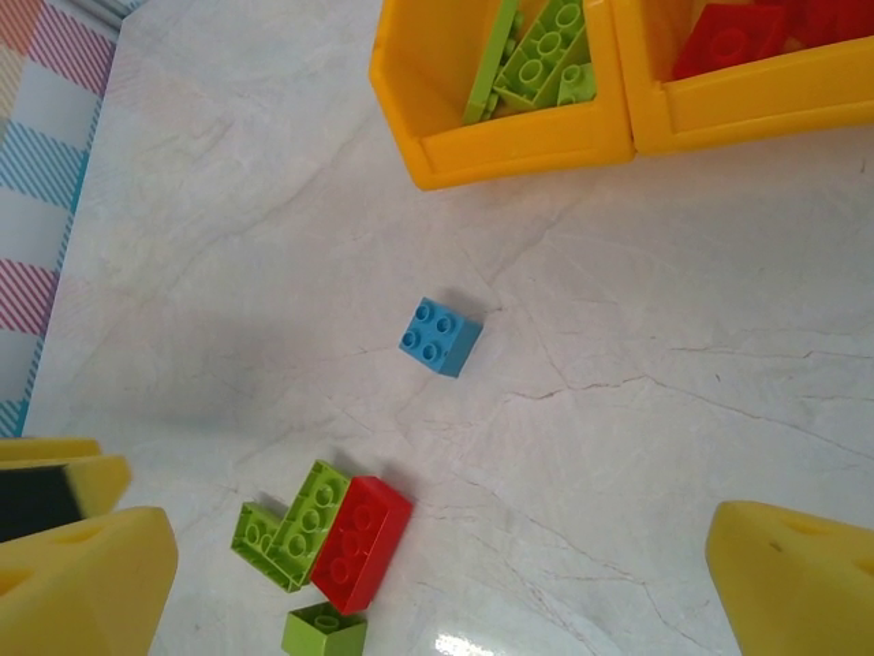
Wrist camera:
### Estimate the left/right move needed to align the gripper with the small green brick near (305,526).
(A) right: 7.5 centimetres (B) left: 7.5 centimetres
B

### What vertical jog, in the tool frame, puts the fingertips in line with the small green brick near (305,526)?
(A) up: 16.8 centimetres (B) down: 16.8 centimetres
B

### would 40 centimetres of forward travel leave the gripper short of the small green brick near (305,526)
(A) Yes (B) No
B

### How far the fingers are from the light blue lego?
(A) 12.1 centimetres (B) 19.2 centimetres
B

